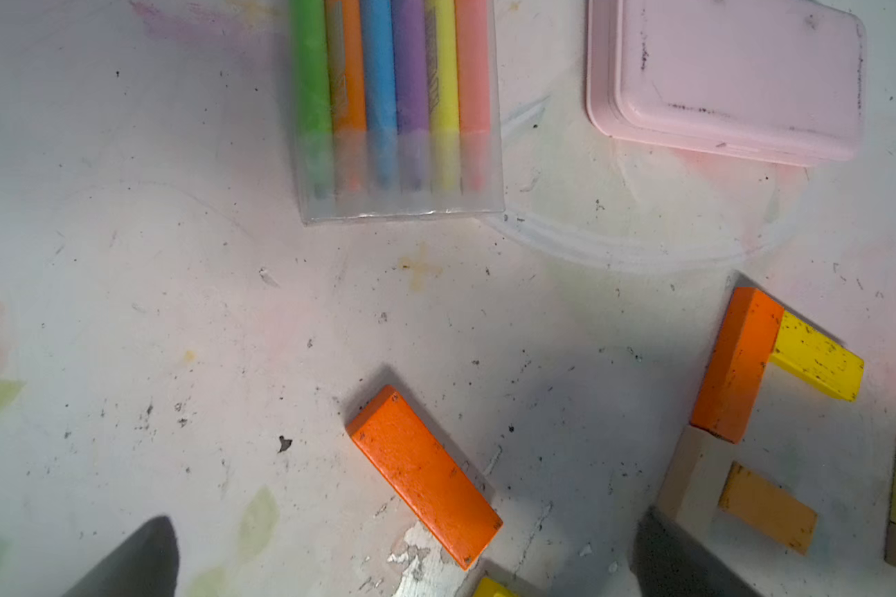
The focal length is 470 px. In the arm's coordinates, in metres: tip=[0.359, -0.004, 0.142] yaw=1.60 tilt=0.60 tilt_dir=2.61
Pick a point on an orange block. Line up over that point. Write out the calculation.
Orange block: pixel (413, 461)
Spot straight below the gripper: (310, 380)
Gap right in the picture ≈ 0.045 m
Gap up in the picture ≈ -0.036 m
Picture right, in the arm's axes = (cos(yaw), sin(yaw)) = (cos(1.60), sin(1.60)) = (-0.029, 1.000)
Picture up, in the arm's axes = (-sin(yaw), cos(yaw)) = (-1.000, -0.029)
Move = gap right × picture right + gap up × picture up = 0.045 × (-0.029, 1.000) + (-0.036) × (-1.000, -0.029) = (0.035, 0.046) m
Goal = tip + move = (0.359, -0.004) + (0.035, 0.046) = (0.394, 0.042) m
Length of the move = √(0.035² + 0.046²) = 0.058 m
Lined up already (within 0.02 m)? 0.058 ≥ 0.02, so no
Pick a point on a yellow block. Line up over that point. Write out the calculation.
Yellow block: pixel (804, 351)
Spot straight below the gripper: (310, 380)
Gap right in the picture ≈ 0.315 m
Gap up in the picture ≈ -0.002 m
Picture right, in the arm's axes = (cos(yaw), sin(yaw)) = (cos(1.60), sin(1.60)) = (-0.029, 1.000)
Picture up, in the arm's axes = (-sin(yaw), cos(yaw)) = (-1.000, -0.029)
Move = gap right × picture right + gap up × picture up = 0.315 × (-0.029, 1.000) + (-0.002) × (-1.000, -0.029) = (-0.007, 0.315) m
Goal = tip + move = (0.359, -0.004) + (-0.007, 0.315) = (0.352, 0.311) m
Length of the move = √((-0.007)² + 0.315²) = 0.315 m
Lined up already (within 0.02 m)? 0.315 ≥ 0.02, so no
